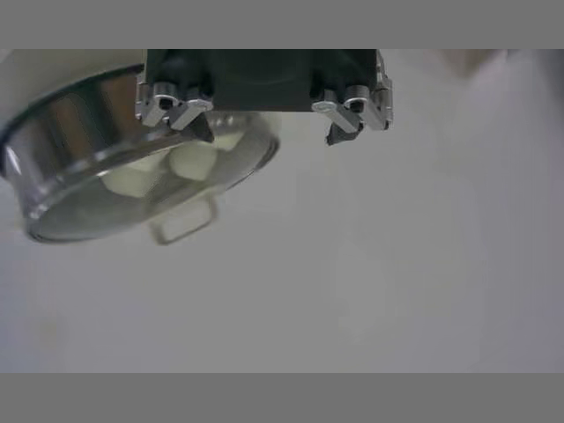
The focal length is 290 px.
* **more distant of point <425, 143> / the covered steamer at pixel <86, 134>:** point <425, 143>
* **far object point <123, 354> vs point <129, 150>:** point <123, 354>
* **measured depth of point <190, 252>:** 663 millimetres
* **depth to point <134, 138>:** 244 millimetres
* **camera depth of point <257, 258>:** 655 millimetres
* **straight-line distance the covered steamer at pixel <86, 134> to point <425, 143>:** 634 millimetres
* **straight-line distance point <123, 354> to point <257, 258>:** 381 millimetres
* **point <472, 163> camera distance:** 633 millimetres
